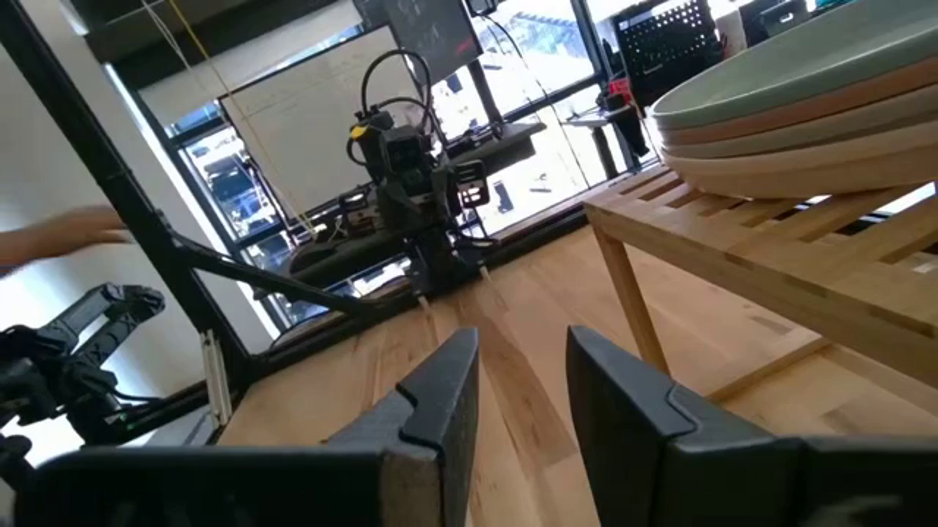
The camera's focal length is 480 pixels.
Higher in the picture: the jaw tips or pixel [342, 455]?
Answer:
the jaw tips
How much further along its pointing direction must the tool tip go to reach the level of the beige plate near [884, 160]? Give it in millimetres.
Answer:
52
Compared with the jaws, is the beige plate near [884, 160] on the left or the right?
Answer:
right
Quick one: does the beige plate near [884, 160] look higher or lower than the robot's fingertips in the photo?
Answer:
higher
